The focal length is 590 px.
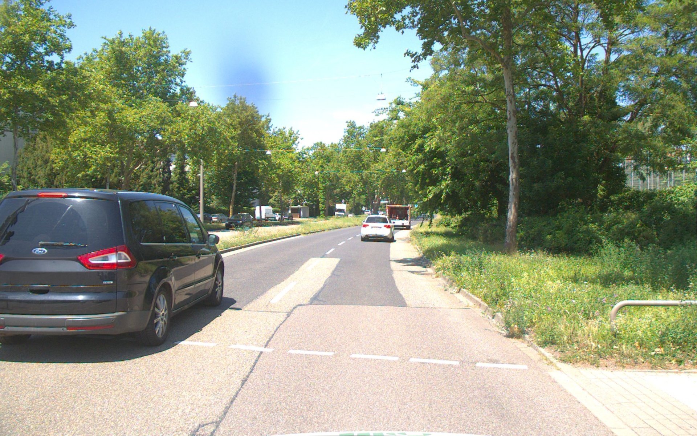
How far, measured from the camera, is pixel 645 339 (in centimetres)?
599

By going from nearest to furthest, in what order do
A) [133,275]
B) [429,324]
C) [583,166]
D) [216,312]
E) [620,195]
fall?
1. [133,275]
2. [429,324]
3. [216,312]
4. [583,166]
5. [620,195]

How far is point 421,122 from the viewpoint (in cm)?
2909

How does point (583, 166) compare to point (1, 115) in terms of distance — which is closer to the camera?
point (583, 166)

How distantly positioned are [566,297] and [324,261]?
10.9 metres

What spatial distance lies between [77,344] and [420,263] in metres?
13.3

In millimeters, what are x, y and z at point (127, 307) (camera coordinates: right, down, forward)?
(-2168, 848, 5613)

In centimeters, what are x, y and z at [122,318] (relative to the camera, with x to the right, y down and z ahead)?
(-219, 93, 554)

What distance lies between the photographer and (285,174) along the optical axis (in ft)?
248

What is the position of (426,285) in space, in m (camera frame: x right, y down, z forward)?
(1.53, 1.43, 12.40)

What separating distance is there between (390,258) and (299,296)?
28.9 feet

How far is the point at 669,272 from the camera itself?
9654 mm

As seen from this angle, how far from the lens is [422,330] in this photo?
7.43 meters

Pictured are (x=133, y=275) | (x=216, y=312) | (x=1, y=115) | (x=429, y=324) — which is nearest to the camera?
(x=133, y=275)

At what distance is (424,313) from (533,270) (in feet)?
12.5

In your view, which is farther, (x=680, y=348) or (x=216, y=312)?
(x=216, y=312)

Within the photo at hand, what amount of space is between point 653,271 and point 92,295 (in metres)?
8.63

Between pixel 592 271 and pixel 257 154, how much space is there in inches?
2228

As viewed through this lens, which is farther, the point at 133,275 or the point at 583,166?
the point at 583,166

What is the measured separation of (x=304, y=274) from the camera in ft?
45.4

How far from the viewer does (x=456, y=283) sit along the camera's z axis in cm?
1212

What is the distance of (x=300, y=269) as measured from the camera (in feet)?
49.7

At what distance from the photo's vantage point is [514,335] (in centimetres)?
723
